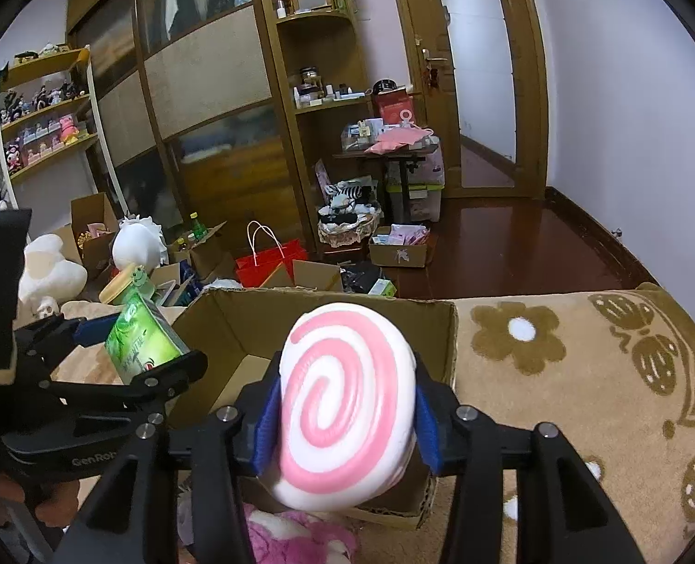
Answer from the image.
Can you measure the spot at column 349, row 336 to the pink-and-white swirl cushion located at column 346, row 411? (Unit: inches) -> around 1.1 in
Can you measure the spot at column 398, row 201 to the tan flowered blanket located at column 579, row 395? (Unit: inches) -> around 51.3 in
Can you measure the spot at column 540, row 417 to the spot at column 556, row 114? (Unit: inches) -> around 79.3 in
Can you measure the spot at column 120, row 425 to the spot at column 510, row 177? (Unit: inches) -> around 83.8 in
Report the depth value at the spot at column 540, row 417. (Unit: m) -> around 0.194 m
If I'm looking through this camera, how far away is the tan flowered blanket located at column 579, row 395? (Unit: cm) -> around 19.3 cm
